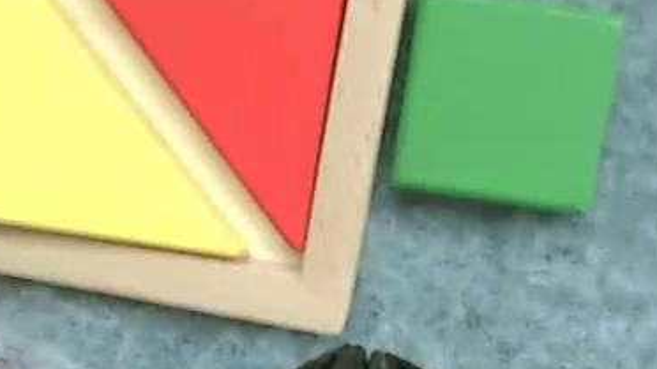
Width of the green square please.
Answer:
~35 millimetres
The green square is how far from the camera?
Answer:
~136 millimetres
